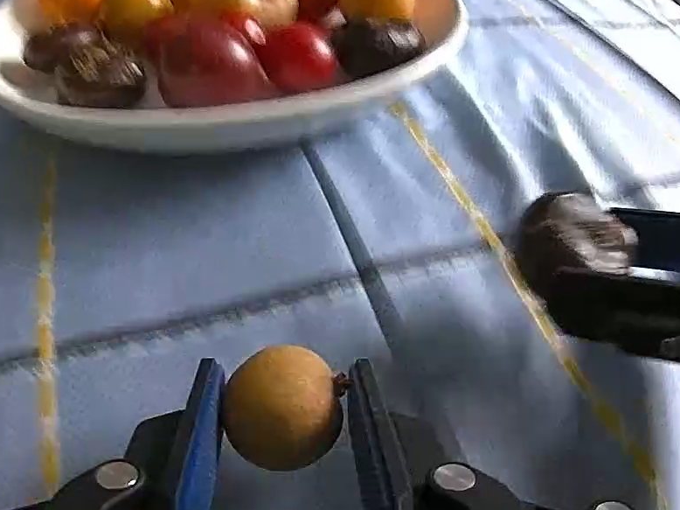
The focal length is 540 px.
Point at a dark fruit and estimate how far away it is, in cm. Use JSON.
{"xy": [369, 47], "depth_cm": 22.3}
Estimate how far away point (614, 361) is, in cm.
14.8
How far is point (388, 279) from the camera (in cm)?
17.3
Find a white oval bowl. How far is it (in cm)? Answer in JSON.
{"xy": [150, 126], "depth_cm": 17.2}
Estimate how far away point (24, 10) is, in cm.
26.9
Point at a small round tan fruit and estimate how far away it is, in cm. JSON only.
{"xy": [281, 415], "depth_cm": 10.6}
